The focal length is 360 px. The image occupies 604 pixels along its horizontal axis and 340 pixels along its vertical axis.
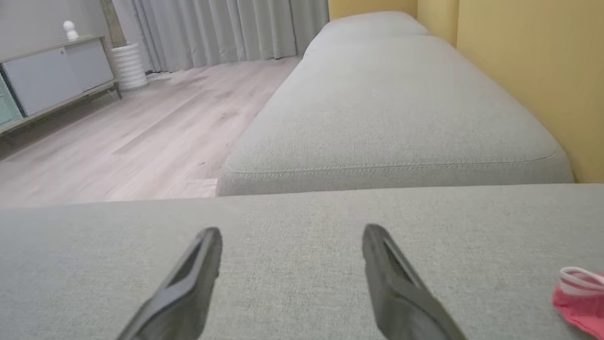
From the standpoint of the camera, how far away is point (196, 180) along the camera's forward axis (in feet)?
4.46

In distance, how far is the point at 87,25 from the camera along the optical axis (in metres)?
2.98

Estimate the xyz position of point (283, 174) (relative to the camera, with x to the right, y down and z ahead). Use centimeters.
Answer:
(-3.0, 0.8, 56.8)

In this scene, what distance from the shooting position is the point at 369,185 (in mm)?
539

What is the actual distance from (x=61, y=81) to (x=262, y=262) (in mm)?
2692

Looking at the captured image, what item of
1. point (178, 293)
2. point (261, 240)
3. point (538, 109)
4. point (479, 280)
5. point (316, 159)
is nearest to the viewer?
point (178, 293)

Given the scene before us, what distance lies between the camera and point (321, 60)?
3.966 feet

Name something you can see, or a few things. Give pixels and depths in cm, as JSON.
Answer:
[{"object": "yellow backrest", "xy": [603, 51], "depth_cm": 49.8}]

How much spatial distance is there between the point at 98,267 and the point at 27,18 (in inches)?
117.39

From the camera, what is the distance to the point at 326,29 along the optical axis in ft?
7.07

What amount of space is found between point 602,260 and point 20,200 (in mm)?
1796

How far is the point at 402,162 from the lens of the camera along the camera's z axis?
1.753ft

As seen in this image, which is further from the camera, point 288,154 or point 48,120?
point 48,120

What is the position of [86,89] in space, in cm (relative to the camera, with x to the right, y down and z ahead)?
(-158.0, -59.1, 258.7)

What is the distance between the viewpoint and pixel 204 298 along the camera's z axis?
8.3 centimetres

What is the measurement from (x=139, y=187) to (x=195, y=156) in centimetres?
30.5

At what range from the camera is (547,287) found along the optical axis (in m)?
0.24

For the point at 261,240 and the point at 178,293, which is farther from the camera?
the point at 261,240
